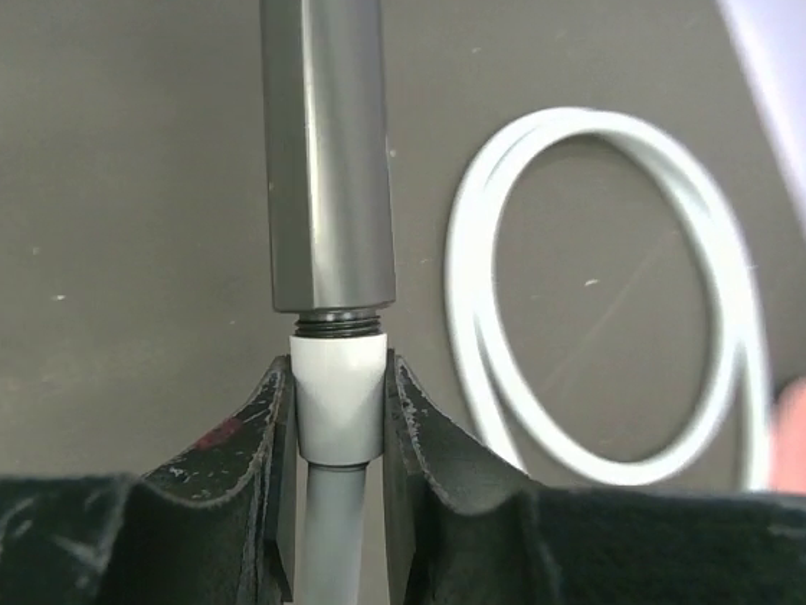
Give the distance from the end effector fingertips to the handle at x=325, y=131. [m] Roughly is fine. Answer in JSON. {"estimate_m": 0.06}
